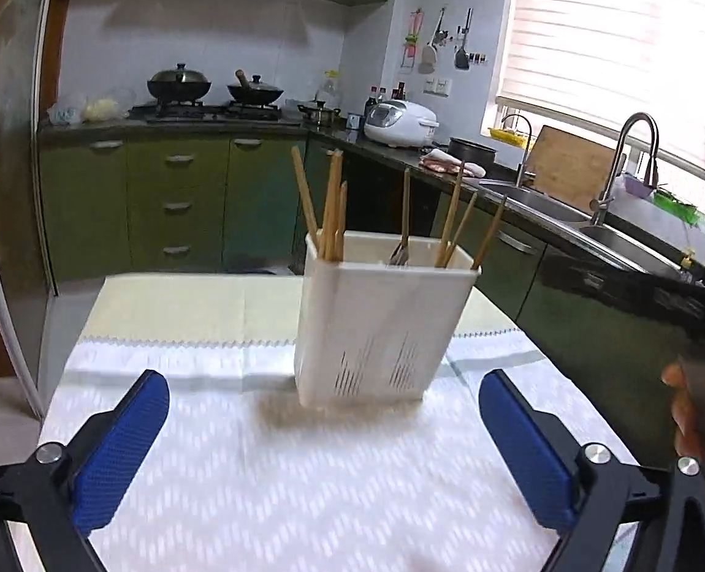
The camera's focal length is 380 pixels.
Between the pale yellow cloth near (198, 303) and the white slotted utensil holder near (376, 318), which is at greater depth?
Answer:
The pale yellow cloth
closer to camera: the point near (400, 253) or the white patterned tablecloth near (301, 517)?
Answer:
The white patterned tablecloth
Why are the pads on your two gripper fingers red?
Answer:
They aren't red; they're blue.
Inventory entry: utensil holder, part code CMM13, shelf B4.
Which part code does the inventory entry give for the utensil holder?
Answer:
CMM13
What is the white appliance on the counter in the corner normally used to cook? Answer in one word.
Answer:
Rice
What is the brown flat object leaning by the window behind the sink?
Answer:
It is a wooden cutting board.
